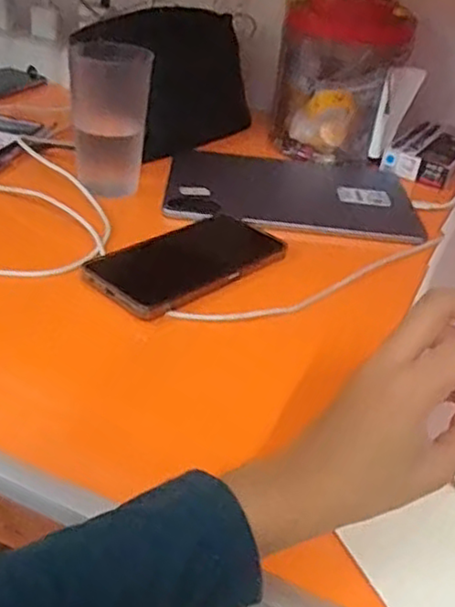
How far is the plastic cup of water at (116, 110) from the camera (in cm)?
64.8
